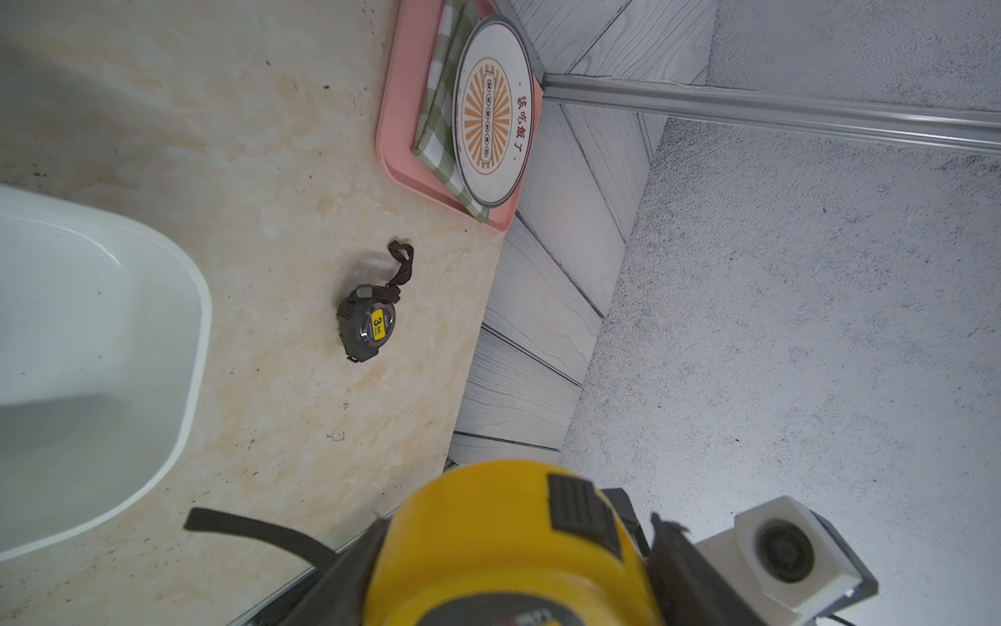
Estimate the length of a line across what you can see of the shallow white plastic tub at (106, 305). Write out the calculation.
Physical span ≈ 15.7 cm
Edge pixels: (105, 212), (105, 519)
Span in pixels = 519 - 212 = 307 px
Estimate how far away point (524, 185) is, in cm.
63.3
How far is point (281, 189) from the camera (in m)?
0.28
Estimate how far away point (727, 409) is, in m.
0.57
